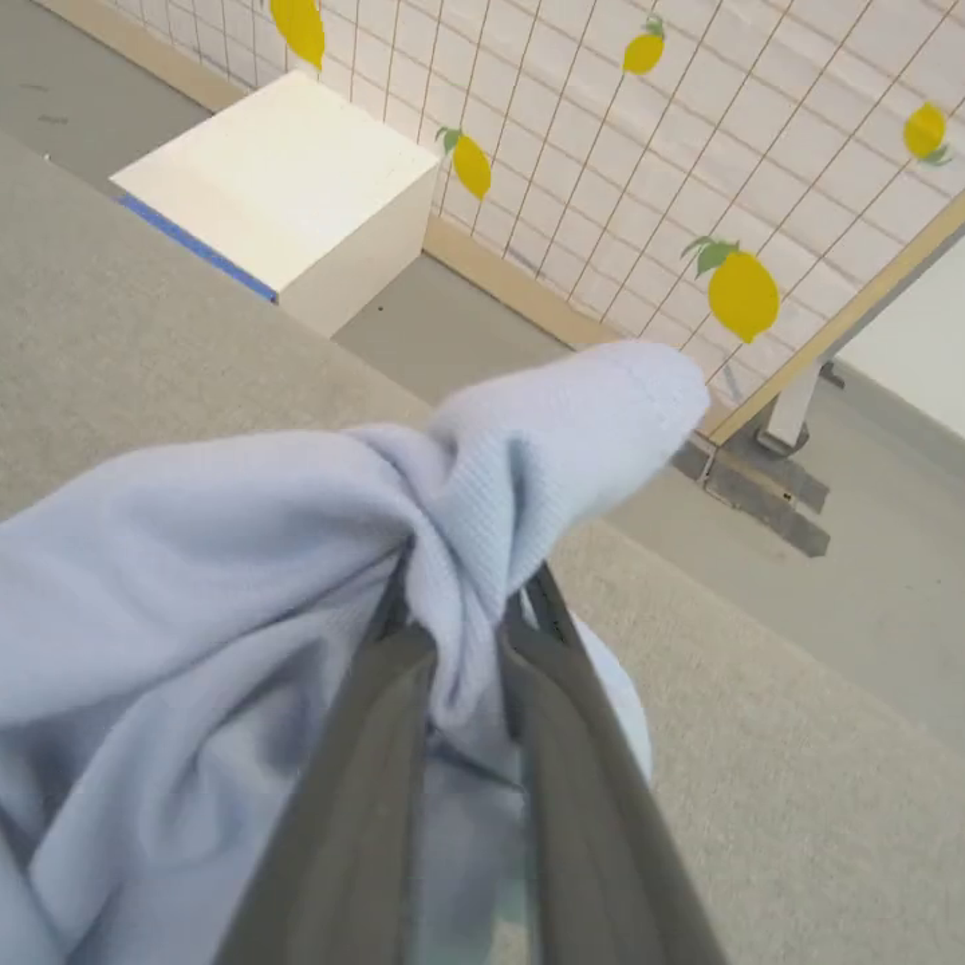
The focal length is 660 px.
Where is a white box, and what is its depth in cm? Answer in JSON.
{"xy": [290, 182], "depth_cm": 70.8}
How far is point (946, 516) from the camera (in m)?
0.887
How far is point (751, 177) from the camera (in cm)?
59.7
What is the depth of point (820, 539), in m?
0.818
